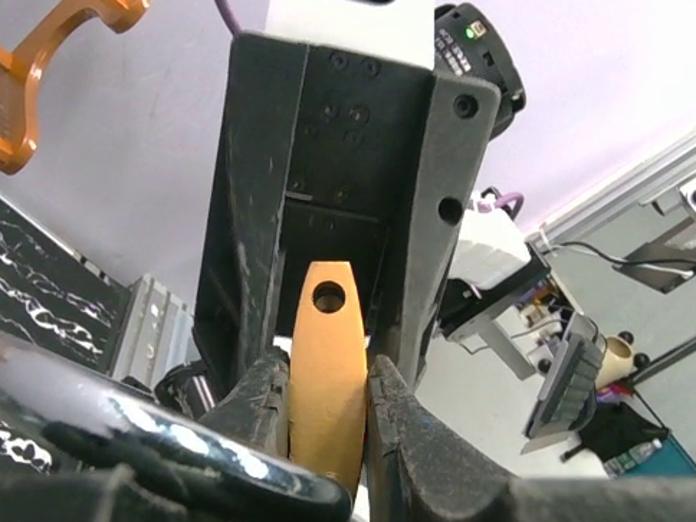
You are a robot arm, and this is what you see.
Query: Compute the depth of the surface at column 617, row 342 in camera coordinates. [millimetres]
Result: 2834
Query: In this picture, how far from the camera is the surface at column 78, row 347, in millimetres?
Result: 642
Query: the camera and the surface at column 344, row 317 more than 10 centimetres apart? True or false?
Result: true
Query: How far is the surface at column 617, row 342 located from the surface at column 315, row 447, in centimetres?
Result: 300.2
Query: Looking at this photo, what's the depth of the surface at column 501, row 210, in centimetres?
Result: 52.4
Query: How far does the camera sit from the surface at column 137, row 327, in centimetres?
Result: 74.7
